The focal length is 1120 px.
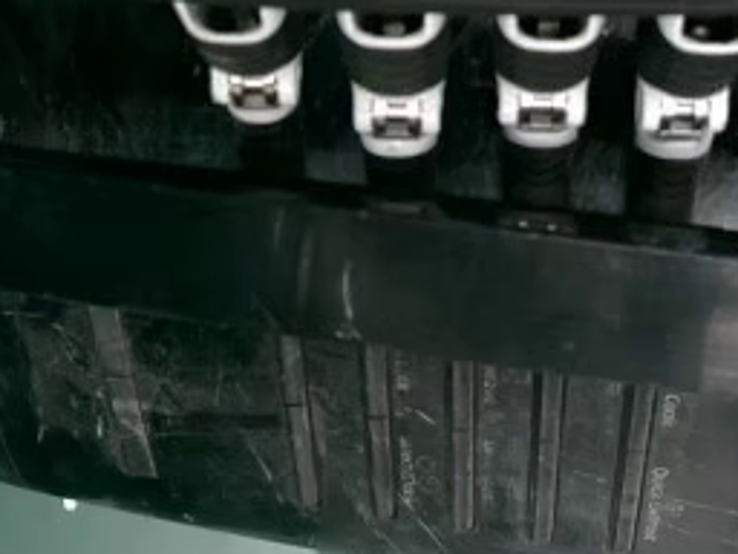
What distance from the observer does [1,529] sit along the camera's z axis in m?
0.29

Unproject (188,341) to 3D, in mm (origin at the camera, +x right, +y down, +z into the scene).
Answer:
(-32, 11, 196)

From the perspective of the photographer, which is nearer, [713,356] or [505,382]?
[713,356]

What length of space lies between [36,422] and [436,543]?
84mm

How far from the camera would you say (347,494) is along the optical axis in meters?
0.21

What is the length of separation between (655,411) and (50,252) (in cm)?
9.6

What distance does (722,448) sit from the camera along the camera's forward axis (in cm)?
17.6

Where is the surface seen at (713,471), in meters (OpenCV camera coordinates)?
(0.057, 0.033, 0.180)

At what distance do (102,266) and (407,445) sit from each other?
70mm

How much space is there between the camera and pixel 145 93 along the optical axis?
0.553 feet

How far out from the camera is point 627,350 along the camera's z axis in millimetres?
134

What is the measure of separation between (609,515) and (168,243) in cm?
9.5

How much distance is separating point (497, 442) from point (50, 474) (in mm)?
100

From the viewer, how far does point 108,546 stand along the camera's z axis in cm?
35.7

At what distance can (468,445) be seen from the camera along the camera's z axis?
7.55 inches

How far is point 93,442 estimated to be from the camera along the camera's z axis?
22.0cm

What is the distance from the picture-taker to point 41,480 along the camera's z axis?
0.765 feet

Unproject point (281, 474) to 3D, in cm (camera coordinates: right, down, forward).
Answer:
(-1.7, 3.7, 20.9)

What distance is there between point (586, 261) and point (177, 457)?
11.3cm
